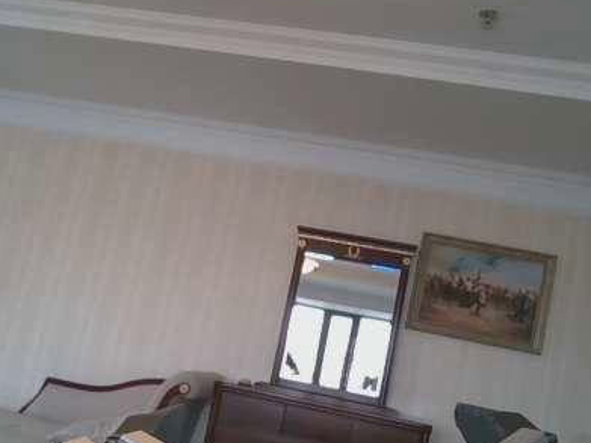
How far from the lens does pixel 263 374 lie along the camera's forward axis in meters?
3.564

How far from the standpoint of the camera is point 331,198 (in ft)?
12.452

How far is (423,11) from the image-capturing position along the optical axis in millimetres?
2635

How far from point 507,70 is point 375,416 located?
1820mm

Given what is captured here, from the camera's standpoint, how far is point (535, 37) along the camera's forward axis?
8.783 feet

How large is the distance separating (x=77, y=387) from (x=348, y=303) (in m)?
1.734

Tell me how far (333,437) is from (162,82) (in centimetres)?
217.9

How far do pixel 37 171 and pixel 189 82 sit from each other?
4.412 feet

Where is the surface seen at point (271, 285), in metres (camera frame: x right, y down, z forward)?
(-0.154, 0.398, 3.698)

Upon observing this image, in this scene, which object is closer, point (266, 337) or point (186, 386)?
point (186, 386)

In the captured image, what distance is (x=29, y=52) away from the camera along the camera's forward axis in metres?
3.386

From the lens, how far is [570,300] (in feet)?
11.495

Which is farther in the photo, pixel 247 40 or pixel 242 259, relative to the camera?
pixel 242 259

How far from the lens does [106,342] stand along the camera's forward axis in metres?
3.685

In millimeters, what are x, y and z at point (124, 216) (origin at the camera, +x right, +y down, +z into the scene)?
(-1110, -26, 3872)

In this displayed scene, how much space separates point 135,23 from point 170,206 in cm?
121.5

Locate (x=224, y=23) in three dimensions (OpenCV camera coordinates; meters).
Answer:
(-0.347, -0.955, 2.991)

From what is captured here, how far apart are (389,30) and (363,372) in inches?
74.50

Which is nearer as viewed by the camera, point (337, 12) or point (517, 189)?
point (337, 12)

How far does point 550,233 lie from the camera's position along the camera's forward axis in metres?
3.612

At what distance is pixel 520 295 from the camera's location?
354.0 centimetres
